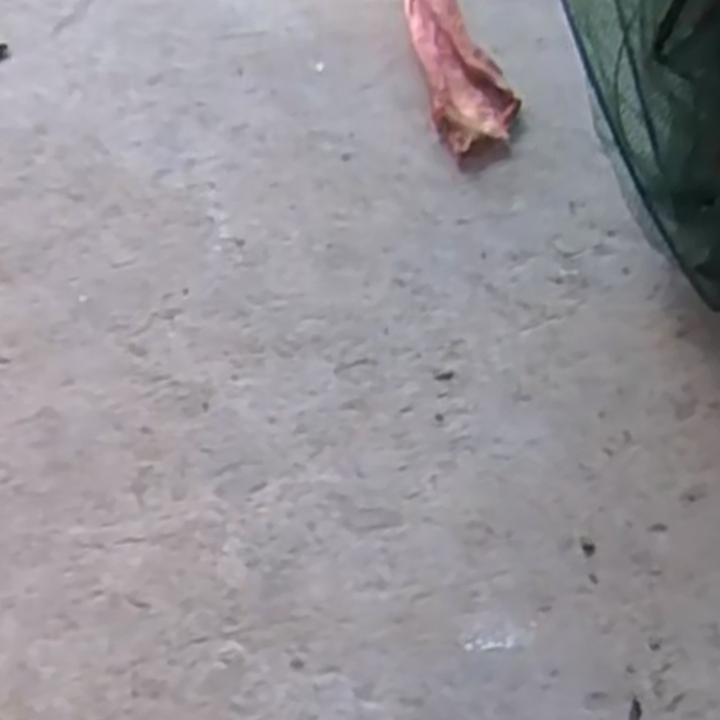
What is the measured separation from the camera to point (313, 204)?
2.757ft

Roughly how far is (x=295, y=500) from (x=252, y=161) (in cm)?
34.4

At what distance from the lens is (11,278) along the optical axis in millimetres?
742

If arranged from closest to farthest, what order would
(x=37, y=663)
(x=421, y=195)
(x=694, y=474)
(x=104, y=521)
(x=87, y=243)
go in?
(x=37, y=663)
(x=104, y=521)
(x=694, y=474)
(x=87, y=243)
(x=421, y=195)

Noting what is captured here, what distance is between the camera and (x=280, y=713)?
1.819 feet

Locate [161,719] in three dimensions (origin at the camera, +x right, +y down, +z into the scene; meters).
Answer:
(-0.106, 0.191, 0.544)

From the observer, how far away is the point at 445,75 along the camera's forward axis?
0.955 meters

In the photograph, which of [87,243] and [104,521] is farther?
[87,243]

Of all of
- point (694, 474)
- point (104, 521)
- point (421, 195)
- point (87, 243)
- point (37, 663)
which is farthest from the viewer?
point (421, 195)

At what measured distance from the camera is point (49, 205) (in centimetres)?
79.1

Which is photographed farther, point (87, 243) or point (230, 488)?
point (87, 243)

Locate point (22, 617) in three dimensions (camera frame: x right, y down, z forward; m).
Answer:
(-0.192, 0.146, 0.576)

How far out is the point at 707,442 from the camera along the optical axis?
2.314ft

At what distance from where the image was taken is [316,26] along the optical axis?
0.992m

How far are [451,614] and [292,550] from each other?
0.334ft

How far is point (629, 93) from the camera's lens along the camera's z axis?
0.820 meters

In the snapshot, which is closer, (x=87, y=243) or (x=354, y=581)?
(x=354, y=581)

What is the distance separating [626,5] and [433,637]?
50.5cm

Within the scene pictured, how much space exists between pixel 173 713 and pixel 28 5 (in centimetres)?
72.9

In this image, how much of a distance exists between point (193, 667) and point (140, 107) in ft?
1.749

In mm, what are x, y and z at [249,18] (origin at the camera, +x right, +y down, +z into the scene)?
(-109, -336, 994)

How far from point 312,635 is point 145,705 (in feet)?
0.327

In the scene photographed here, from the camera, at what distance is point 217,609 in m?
0.590
